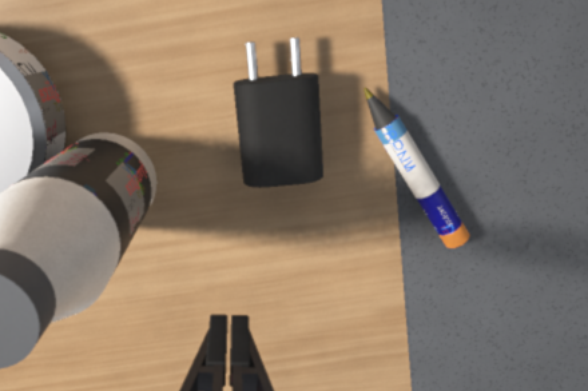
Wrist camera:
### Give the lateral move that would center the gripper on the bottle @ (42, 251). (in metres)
left: 0.053

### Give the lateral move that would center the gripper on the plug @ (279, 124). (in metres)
right: 0.021

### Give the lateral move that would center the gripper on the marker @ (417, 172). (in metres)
right: 0.086

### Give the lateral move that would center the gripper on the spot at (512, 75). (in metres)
right: 0.129

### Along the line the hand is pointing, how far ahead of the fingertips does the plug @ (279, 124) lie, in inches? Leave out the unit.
3.2

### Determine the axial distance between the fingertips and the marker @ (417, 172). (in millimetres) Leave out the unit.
91

